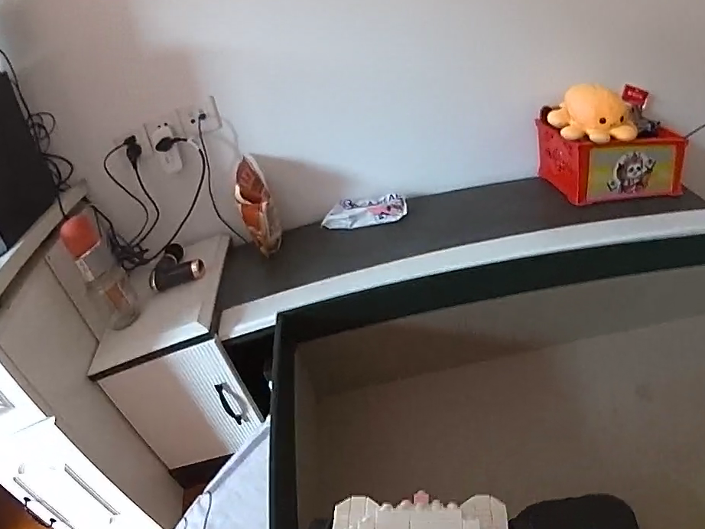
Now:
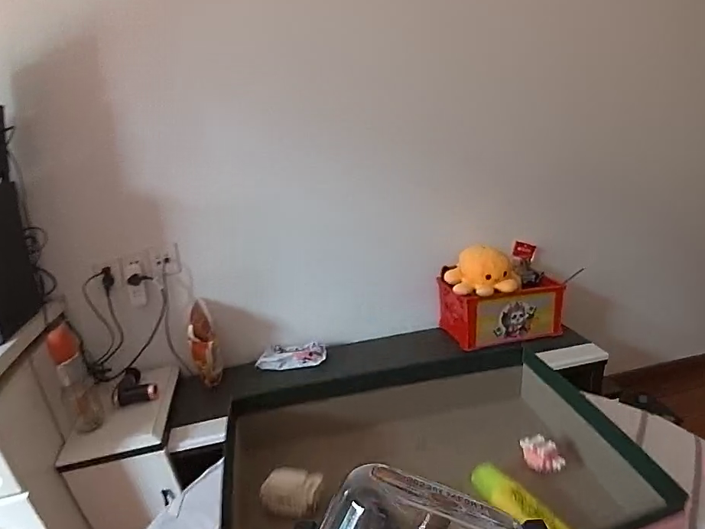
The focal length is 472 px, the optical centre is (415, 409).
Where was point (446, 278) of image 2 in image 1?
[550, 119]
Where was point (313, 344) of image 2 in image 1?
[390, 197]
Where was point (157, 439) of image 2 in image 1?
[205, 326]
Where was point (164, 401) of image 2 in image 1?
[212, 279]
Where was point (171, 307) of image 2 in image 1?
[213, 168]
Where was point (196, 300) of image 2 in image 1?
[243, 156]
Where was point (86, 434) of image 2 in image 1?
[121, 330]
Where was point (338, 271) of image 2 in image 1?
[416, 111]
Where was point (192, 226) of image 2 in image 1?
[230, 74]
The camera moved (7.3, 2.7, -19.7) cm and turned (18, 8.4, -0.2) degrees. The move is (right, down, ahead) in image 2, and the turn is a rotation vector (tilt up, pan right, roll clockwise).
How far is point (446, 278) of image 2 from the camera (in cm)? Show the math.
Same point in image 1: (550, 119)
Lens distortion: too large to triangulate
Estimated depth ≈ 127.8 cm
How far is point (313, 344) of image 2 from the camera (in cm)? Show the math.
Same point in image 1: (390, 197)
Lens distortion: too large to triangulate
Estimated depth ≈ 134.2 cm
